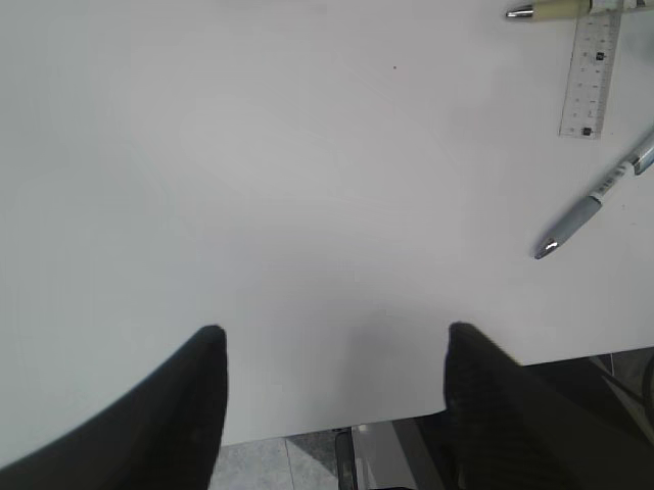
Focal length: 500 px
lateral move to align with the blue pen at <592, 203>:
Right: 17.6cm.
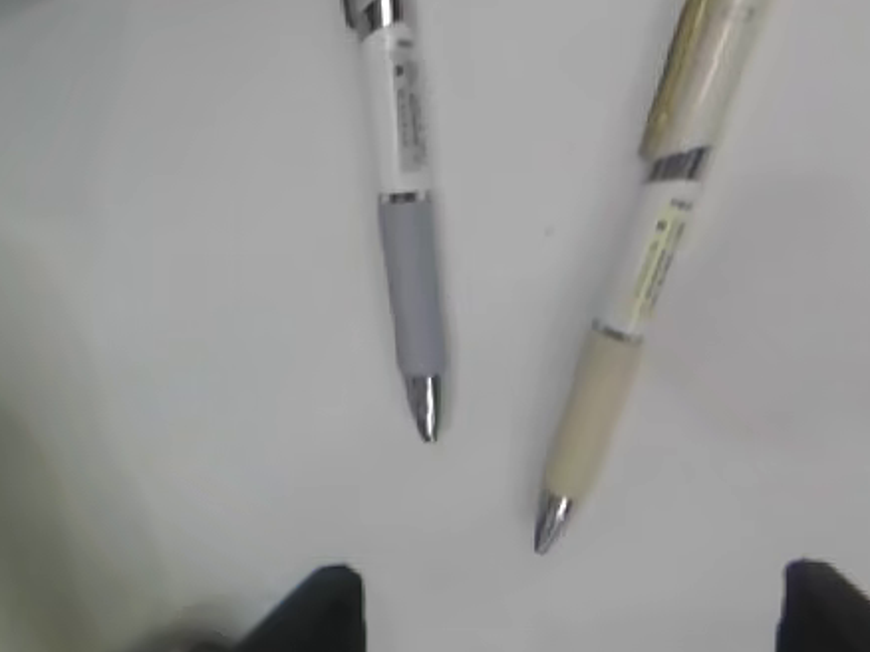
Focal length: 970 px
lateral move to align with the grey pen at <402, 231>:
Left: 3.6cm.
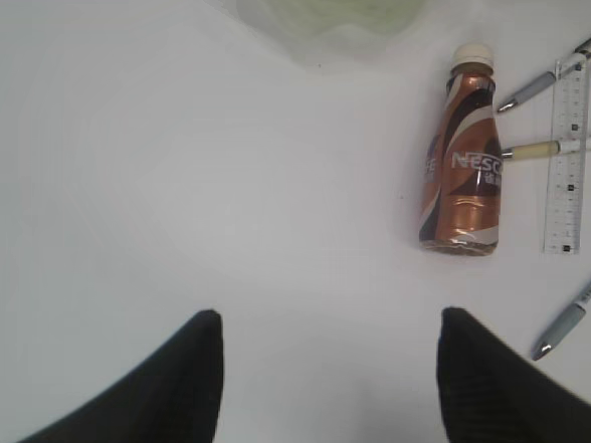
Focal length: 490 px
lateral move to align with the coffee bottle at <464, 161>:
Right: 9.8cm.
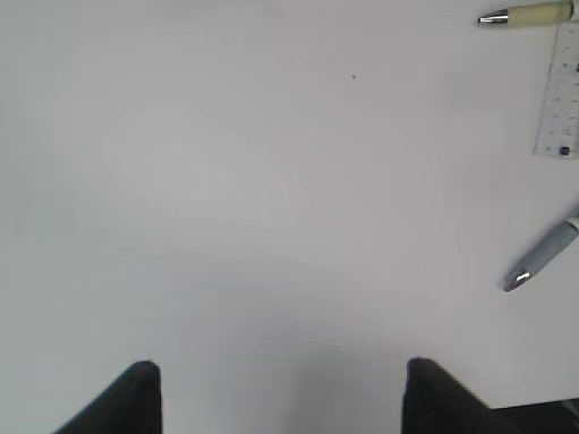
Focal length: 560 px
lateral move to align with the ruler at <572, 85>:
Right: 18.2cm.
